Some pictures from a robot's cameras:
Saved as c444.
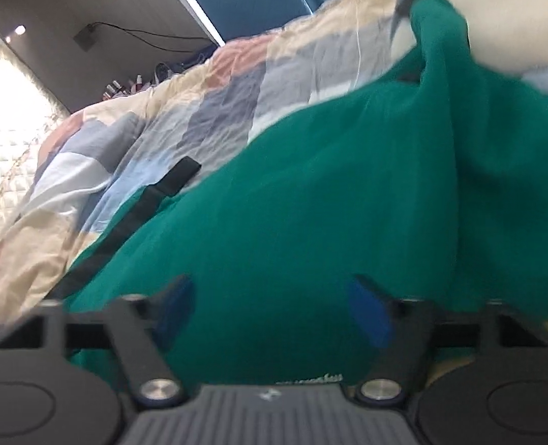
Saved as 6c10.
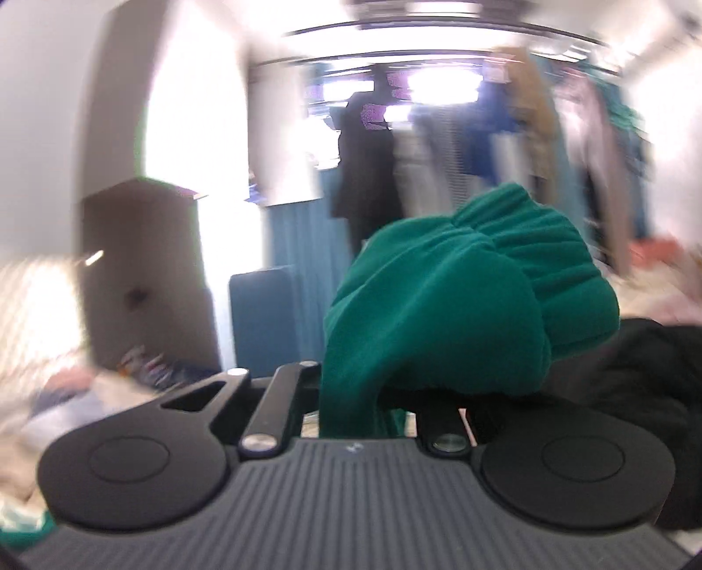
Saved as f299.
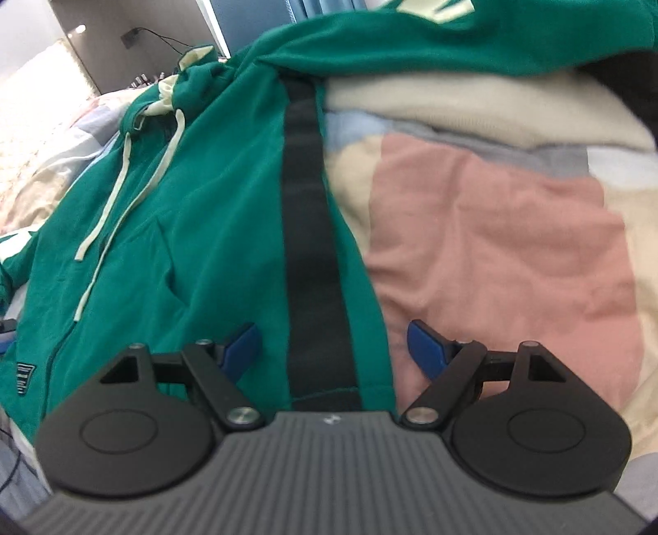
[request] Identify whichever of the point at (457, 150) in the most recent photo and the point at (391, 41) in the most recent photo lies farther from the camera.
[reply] the point at (391, 41) in the most recent photo
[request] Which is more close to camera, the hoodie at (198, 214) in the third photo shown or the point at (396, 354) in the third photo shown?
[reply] the point at (396, 354) in the third photo shown
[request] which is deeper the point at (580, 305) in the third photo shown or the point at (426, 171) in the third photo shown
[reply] the point at (426, 171) in the third photo shown
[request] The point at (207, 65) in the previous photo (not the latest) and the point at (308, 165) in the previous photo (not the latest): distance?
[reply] 107.0 centimeters
